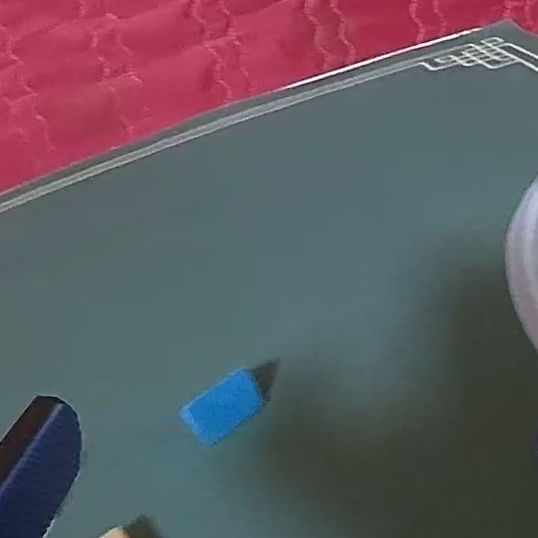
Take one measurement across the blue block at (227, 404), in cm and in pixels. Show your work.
True size ~ 3.3 cm
Edge pixels: (191, 431), (257, 383)
Size in pixels = sqrt((257 - 191)**2 + (431 - 383)**2) = 82 px
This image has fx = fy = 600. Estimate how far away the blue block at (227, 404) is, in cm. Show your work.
Distance = focal length * true size / size in pixels = 600 * 3.3 / 82 = 24.1 cm
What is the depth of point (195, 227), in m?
0.382
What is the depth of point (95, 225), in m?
0.421
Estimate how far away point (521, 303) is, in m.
0.213
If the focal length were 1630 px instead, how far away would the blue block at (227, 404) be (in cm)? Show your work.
Distance = focal length * true size / size in pixels = 1630 * 3.3 / 82 = 65.6 cm
